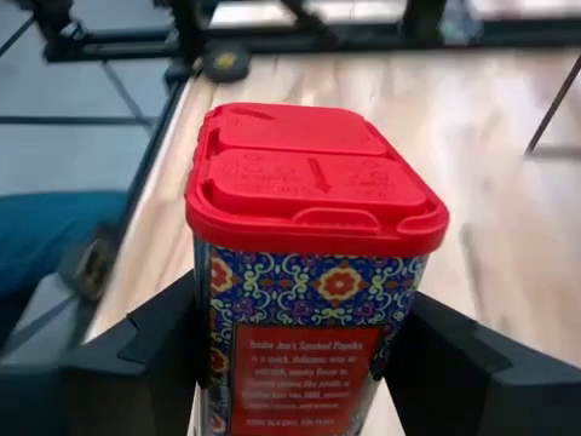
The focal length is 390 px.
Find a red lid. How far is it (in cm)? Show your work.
Pixel: (304, 187)
Opposite edges: (190, 175), (425, 184)
Size in pixels = sqrt((425 - 190)**2 + (184 - 175)**2) = 235 px
Actual size ~ 4.5 cm
Depth = focal length * actual size / size in pixels = 390 * 4.5 / 235 = 7.5 cm
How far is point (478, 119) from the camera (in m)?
0.504
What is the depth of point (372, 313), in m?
0.072
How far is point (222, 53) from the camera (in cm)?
62.9
